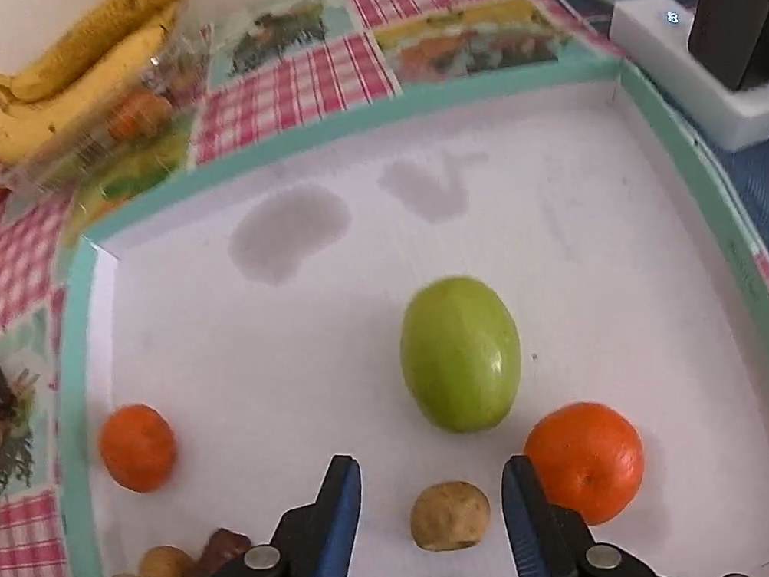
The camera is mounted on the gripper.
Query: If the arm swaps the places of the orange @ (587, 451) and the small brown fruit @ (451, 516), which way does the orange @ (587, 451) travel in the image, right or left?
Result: Left
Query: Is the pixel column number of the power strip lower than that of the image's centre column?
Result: No
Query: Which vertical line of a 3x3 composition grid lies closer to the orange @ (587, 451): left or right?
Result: Right
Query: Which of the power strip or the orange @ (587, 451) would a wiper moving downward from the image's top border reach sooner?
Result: The power strip
